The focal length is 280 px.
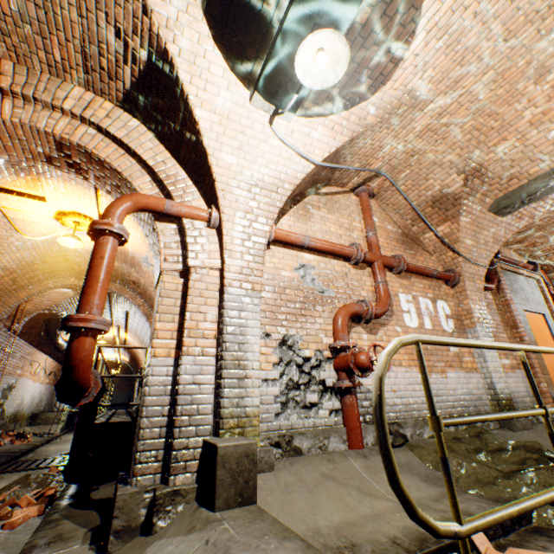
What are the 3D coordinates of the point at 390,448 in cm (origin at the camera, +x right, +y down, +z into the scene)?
(44, 66, 106)

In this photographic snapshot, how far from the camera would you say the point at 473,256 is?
18.9 ft

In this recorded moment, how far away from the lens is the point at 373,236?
498cm

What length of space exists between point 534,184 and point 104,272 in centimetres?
672

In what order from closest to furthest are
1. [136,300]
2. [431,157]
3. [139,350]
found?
1. [431,157]
2. [136,300]
3. [139,350]

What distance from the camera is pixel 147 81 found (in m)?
3.26

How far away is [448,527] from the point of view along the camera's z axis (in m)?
1.05

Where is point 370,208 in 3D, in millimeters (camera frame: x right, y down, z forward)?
(1895, -1389, 5590)

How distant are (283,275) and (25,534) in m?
4.08

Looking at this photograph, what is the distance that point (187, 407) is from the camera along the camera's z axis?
8.86ft

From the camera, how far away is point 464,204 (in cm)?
520

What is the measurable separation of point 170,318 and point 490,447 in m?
4.46

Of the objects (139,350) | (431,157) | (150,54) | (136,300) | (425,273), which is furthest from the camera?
(139,350)

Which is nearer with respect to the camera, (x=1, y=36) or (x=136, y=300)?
(x=1, y=36)

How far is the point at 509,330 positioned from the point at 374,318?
431 centimetres

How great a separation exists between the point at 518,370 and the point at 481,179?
4.07 meters

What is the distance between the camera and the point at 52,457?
282 inches

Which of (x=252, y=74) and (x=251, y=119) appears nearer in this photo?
(x=252, y=74)

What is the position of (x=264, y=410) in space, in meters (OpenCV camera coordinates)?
(-0.14, 1.51, 3.13)

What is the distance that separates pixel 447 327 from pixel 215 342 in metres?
4.50

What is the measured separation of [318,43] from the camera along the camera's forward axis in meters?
2.47

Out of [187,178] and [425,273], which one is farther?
[425,273]

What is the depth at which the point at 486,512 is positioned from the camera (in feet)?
3.88
